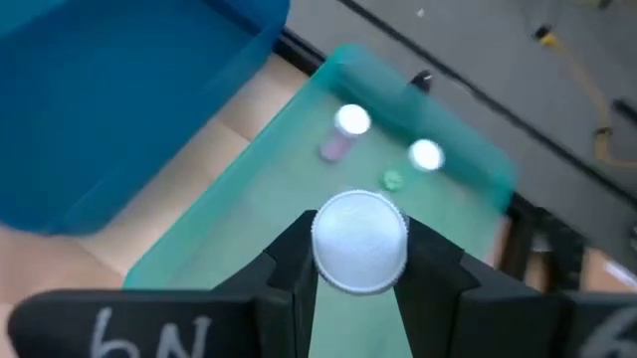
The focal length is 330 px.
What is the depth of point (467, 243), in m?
0.325
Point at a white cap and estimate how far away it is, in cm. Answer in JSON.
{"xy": [358, 224], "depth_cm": 8.3}
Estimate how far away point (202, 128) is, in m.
0.287
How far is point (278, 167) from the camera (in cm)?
29.5
